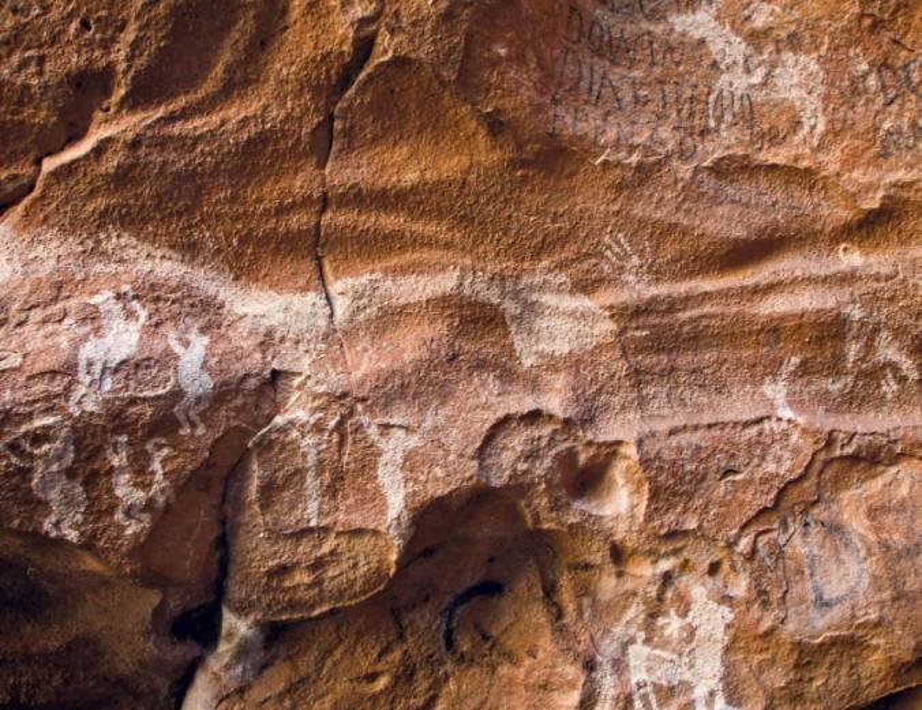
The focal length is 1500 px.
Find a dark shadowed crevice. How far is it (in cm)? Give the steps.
Position in the image: (330, 130)
Edge pixels: (344, 350), (363, 21)
Apparent size = sqrt((363 - 344)^2 + (350 - 21)^2) = 330 px
Actual size: about 77.0 cm
Distance from the camera = focal length * actual size / apparent size = 1500 * 77.0 / 330 = 350.0 cm
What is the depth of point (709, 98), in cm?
362.1
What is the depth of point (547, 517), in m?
3.547
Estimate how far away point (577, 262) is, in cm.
360.8
